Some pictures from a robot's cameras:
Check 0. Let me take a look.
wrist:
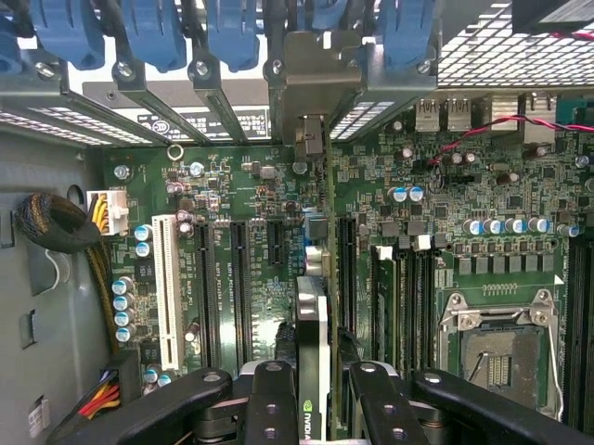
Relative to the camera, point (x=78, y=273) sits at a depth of 189 millimeters.
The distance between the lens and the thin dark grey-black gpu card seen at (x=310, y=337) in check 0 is 130 millimeters.
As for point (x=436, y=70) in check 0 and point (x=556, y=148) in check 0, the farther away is point (x=556, y=148) in check 0.
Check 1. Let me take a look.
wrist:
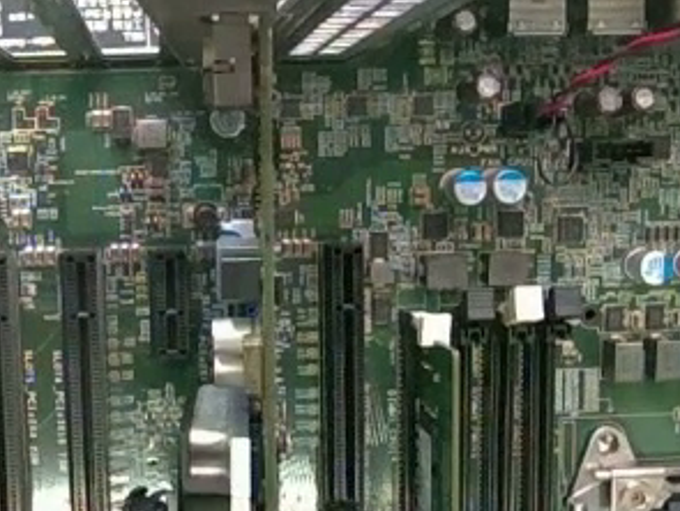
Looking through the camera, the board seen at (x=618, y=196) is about 234 millimeters away.
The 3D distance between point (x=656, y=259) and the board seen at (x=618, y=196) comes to 18 millimeters.
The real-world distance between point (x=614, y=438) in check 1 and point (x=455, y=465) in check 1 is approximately 50 millimeters.
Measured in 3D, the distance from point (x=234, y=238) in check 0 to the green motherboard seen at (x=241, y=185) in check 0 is 31 millimeters.
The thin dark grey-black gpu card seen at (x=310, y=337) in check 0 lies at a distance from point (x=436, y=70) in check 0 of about 95 millimeters.
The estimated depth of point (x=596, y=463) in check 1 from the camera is 238 millimeters.
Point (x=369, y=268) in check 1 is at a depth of 223 millimeters.
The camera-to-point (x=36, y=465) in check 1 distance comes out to 212 millimeters.
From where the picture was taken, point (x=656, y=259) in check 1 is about 235 millimeters away.
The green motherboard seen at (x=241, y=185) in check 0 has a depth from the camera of 210 millimeters.
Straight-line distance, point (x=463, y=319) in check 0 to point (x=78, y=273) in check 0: 219 millimeters.
